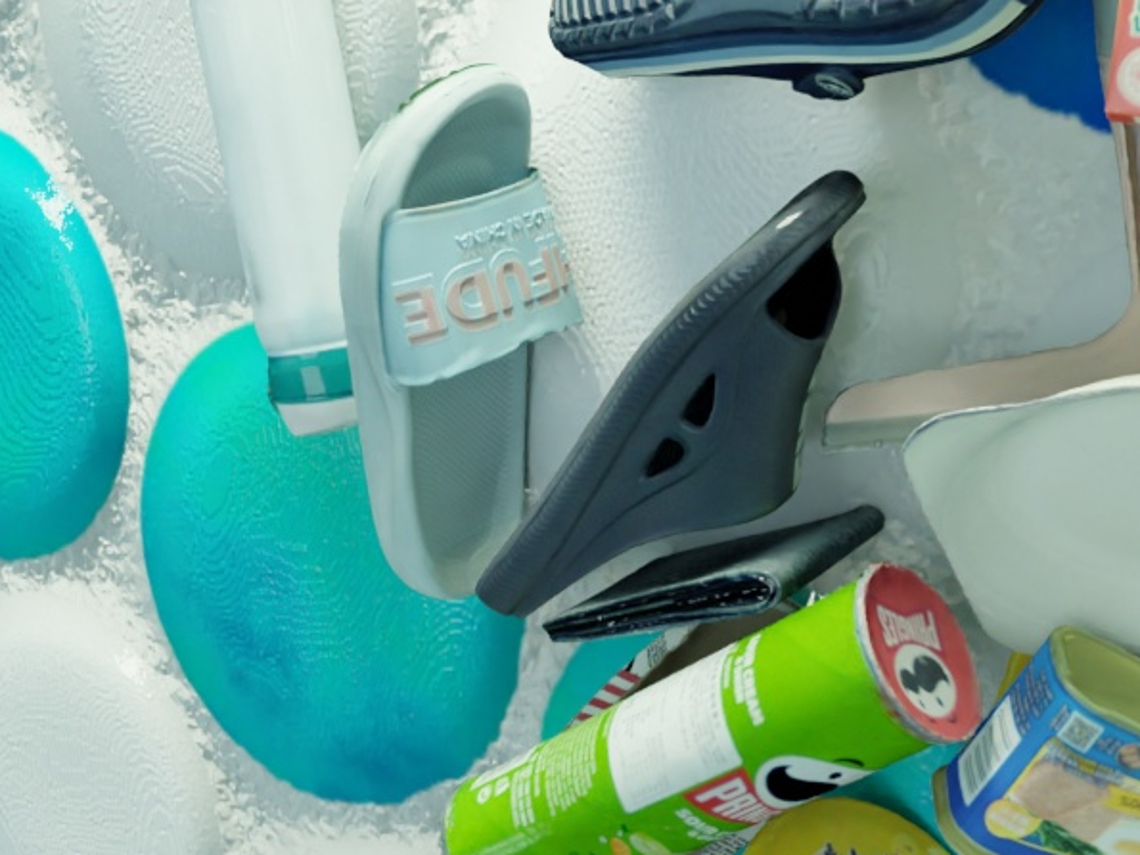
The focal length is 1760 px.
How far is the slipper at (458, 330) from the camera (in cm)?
77.8
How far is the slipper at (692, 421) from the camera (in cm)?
73.1
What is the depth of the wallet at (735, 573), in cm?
73.5
